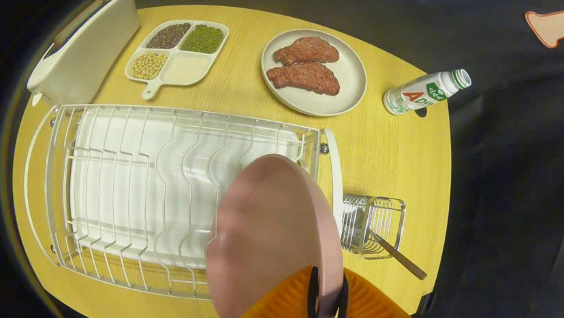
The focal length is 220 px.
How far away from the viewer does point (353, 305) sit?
About 7.8 cm.
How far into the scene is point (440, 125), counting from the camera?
About 48.6 cm.
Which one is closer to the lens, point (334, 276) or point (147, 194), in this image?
Point (334, 276).
